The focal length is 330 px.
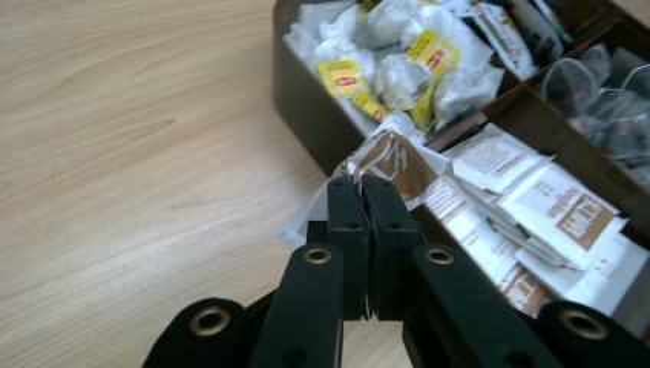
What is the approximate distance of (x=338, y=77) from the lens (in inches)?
8.24

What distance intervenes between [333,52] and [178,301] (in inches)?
6.92

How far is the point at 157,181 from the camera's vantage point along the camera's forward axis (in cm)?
19.7

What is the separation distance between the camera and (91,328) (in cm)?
15.9

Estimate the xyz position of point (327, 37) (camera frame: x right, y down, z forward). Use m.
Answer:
(0.001, -0.100, 0.225)

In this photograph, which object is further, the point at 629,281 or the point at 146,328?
the point at 629,281

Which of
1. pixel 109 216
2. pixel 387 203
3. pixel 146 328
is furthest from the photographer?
pixel 109 216

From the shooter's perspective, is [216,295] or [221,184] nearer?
[216,295]

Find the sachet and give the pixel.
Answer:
(391, 157)

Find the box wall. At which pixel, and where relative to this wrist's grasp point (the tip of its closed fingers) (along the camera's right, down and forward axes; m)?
(307, 115), offset (-0.020, -0.048, 0.085)

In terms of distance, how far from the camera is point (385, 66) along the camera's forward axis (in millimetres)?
192

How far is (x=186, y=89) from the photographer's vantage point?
22.9cm

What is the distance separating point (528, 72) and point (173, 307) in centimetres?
27.1

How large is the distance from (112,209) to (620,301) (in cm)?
28.0

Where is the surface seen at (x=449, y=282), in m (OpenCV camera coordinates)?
(0.024, 0.019, 0.063)

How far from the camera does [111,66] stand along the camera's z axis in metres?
0.227

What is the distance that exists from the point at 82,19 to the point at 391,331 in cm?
29.9

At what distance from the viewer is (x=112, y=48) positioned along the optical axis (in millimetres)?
234

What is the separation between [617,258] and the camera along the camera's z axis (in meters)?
0.191
